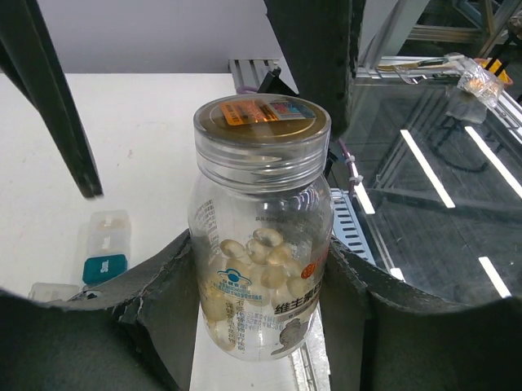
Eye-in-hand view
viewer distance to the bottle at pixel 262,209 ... 8.9 centimeters
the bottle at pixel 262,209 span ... 9.6 centimeters
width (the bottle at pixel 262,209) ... 4.7 centimeters
